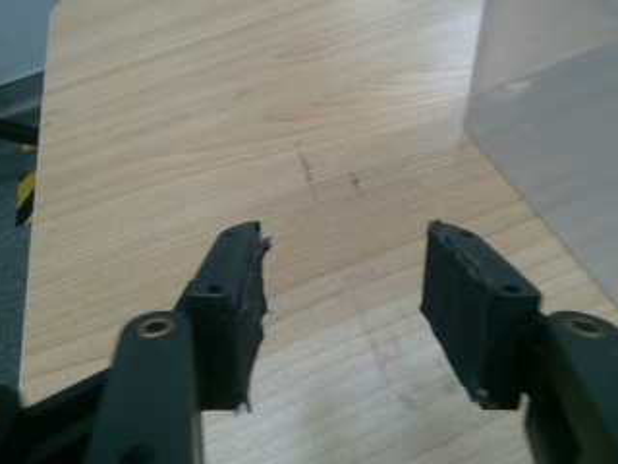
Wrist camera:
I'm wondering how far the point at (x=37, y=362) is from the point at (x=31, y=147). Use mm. 1263
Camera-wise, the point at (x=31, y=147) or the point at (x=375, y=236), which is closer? point at (x=375, y=236)
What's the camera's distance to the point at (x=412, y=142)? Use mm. 218
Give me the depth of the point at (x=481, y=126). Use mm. 205
